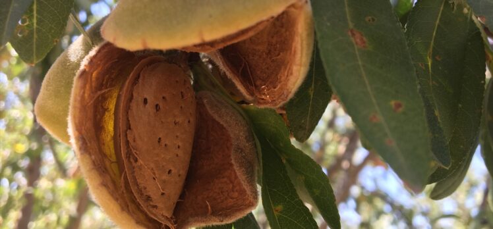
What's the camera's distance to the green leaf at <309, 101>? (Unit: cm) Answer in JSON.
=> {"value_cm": 19.3}
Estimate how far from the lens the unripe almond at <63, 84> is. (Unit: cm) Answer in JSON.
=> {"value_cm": 19.0}
